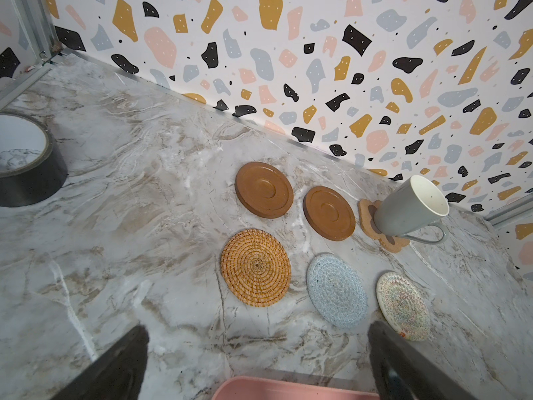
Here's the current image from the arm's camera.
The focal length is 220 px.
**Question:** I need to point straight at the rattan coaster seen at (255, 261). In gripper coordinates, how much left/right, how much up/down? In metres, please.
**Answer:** In the gripper's own frame, pointing the fingers straight at the rattan coaster seen at (255, 261) calls for a shift of 0.001 m right and 0.121 m down.

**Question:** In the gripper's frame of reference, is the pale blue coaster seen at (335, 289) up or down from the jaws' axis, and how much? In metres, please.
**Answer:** In the gripper's frame, the vertical correction needed to align with the pale blue coaster seen at (335, 289) is 0.171 m down.

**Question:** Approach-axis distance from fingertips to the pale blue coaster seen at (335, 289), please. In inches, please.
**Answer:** Ignoring sideways offset, the pale blue coaster seen at (335, 289) is ahead of the fingertips along the gripper's pointing direction by 7.8 in.

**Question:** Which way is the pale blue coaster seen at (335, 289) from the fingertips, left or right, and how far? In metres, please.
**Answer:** Measured sideways from the fingers, the position of the pale blue coaster seen at (335, 289) is 0.126 m right.

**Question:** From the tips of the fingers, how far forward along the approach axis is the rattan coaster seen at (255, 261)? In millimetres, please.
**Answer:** The along-axis distance from the fingertips to the rattan coaster seen at (255, 261) works out to 200 mm.

